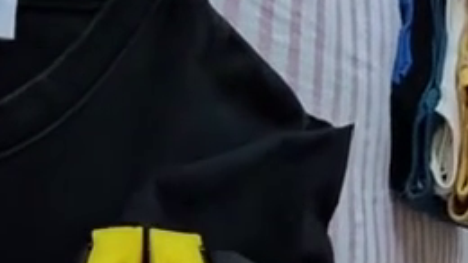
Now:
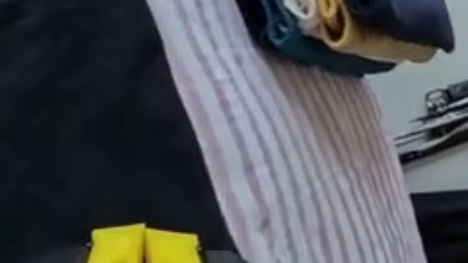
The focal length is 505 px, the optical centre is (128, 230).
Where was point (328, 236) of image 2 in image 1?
out of view
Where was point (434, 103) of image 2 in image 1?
out of view
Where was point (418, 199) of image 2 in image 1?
out of view
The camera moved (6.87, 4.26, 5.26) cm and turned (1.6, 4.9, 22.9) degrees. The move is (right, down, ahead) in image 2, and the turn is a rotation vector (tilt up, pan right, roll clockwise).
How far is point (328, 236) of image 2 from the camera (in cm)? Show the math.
Same point in image 1: out of view, so can't triangulate
Estimated depth: about 40.2 cm
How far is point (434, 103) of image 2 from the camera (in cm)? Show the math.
Same point in image 1: out of view, so can't triangulate
Estimated depth: about 107.0 cm
